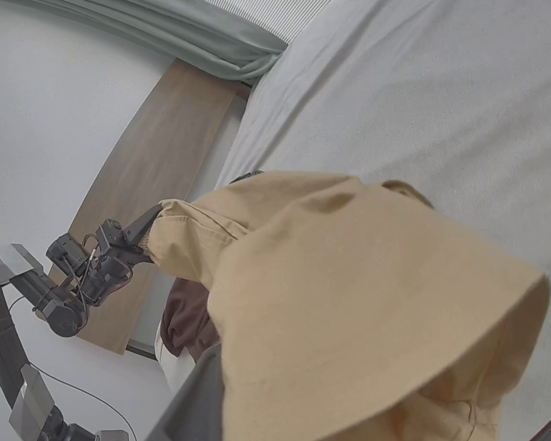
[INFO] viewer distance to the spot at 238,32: 101.0 cm
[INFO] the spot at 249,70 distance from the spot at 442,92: 114.6 cm
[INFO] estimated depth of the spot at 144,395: 78.6 cm
